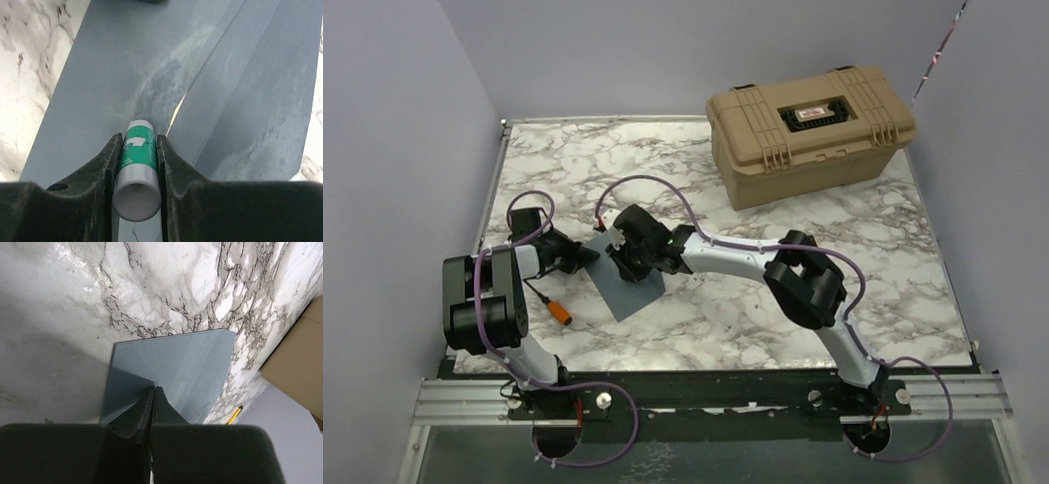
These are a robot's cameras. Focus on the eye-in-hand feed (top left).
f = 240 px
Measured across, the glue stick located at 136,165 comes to 1.8 centimeters.
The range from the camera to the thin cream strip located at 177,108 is 16.2 centimeters.
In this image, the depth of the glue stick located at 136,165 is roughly 10.7 centimeters.
